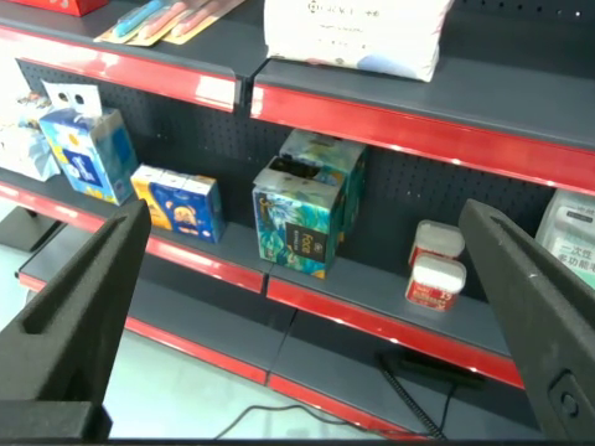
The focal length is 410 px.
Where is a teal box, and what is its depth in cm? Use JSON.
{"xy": [88, 140], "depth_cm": 73.2}
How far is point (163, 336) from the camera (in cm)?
100.7
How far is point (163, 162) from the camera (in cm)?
91.6
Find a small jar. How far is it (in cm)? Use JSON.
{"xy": [439, 276], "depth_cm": 65.8}
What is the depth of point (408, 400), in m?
0.932
